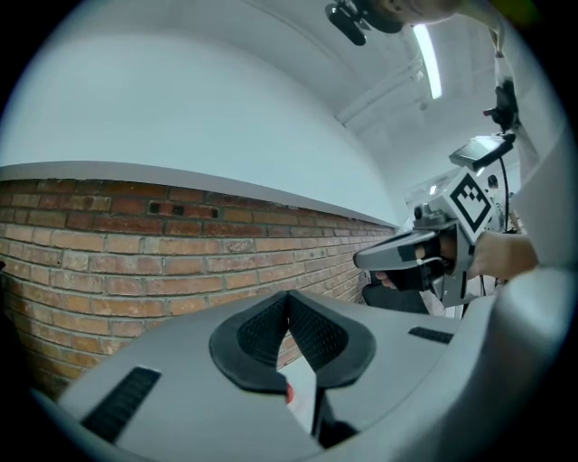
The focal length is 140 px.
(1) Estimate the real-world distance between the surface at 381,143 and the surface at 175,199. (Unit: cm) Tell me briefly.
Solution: The Euclidean distance from the surface at 381,143 to the surface at 175,199 measures 317.1 centimeters.
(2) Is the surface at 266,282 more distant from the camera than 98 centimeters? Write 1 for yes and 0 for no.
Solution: 0
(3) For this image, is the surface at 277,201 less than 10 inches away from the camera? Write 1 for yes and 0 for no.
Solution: 0
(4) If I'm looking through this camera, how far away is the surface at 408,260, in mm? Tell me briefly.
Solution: The distance from the camera to the surface at 408,260 is 117 millimeters.
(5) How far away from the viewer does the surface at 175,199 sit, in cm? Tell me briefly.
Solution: The camera sees the surface at 175,199 at a depth of 34.9 centimeters.
